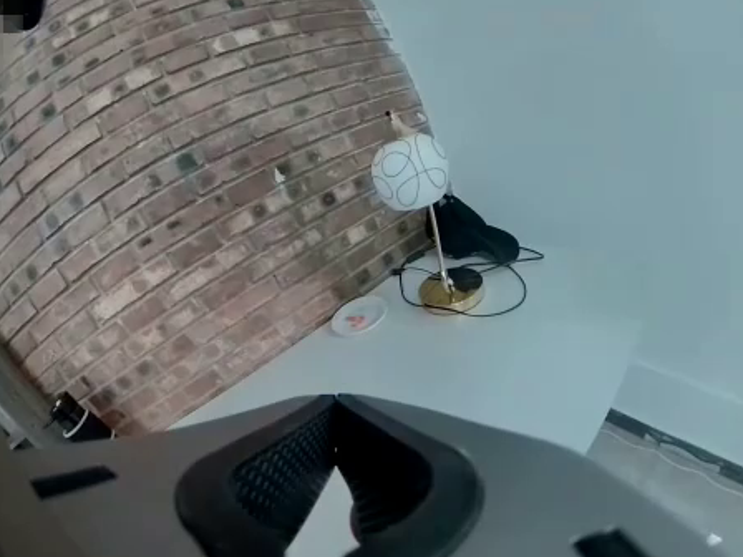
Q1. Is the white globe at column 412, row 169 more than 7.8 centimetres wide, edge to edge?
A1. yes

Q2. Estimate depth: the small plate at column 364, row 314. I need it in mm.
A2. 631 millimetres

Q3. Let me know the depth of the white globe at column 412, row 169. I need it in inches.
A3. 13.6 inches

